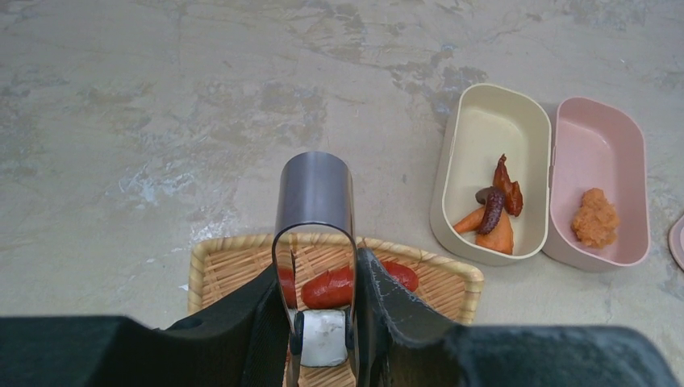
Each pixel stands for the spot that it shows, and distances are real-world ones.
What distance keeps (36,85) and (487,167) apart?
0.480m

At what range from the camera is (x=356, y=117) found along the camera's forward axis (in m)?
0.387

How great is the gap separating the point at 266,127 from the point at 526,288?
30.7 cm

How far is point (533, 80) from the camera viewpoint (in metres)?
0.445

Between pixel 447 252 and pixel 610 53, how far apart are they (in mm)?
406

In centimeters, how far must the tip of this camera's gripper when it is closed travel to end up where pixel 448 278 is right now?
15.6

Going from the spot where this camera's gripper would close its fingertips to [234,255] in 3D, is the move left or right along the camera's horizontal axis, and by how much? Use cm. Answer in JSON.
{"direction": "left", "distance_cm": 8.2}

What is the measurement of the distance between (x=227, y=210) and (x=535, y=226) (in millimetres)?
292

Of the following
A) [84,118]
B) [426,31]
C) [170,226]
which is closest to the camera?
[170,226]

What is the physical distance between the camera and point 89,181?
12.60 inches

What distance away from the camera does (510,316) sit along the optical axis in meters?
0.322

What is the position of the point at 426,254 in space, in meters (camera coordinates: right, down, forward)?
(0.063, 0.046, 0.277)

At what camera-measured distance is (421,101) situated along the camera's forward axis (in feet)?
1.336

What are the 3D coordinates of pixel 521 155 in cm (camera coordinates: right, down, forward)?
(19.6, -4.7, 38.8)

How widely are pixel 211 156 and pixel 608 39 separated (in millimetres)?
568

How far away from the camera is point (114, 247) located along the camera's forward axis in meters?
0.300

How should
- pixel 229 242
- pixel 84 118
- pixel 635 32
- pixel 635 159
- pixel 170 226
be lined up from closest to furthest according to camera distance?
pixel 229 242
pixel 170 226
pixel 84 118
pixel 635 159
pixel 635 32

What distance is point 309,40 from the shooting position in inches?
16.60

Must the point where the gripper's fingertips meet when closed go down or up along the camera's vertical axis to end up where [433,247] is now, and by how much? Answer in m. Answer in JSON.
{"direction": "down", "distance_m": 0.025}

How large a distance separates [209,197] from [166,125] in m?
0.095

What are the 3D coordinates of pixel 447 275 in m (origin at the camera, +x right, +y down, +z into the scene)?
(0.078, 0.062, 0.272)

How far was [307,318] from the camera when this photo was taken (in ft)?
0.874

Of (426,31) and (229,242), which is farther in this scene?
(426,31)

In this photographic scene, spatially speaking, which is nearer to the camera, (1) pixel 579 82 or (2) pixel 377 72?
(2) pixel 377 72

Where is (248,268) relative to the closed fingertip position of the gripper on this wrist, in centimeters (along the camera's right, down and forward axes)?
(-7.3, 3.4, 13.2)

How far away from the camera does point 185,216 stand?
319 mm

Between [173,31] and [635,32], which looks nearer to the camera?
[173,31]
